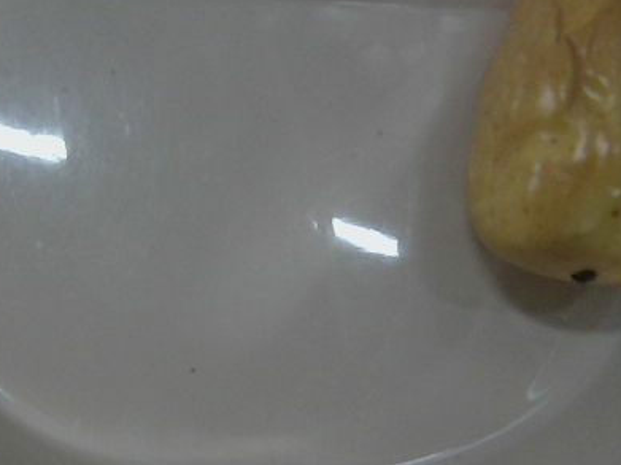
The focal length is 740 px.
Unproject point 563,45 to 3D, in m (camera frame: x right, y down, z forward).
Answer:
(0.061, -0.045, 0.183)

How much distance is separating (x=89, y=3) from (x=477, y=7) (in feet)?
0.390

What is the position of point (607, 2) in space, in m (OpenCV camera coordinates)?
(0.070, -0.054, 0.179)

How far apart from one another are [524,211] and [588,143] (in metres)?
0.021

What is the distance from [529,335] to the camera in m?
0.206

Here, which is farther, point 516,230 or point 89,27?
point 89,27

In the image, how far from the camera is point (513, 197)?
0.184 m

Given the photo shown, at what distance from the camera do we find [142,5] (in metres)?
0.220

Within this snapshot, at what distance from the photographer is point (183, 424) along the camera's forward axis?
0.636 feet

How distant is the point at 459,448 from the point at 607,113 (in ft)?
0.301

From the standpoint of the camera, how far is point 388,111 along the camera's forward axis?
8.37 inches

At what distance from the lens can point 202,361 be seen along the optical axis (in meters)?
0.196

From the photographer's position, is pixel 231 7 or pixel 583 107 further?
pixel 231 7

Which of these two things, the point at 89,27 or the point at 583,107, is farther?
the point at 89,27

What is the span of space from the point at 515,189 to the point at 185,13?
0.109 metres

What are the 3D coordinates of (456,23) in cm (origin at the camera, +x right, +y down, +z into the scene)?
(4.5, -6.4, 23.0)

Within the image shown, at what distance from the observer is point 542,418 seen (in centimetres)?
20.2

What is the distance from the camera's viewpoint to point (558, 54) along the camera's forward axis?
184mm

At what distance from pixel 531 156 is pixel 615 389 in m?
0.067

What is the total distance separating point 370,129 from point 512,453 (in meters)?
0.095

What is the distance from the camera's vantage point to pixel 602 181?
0.570 ft
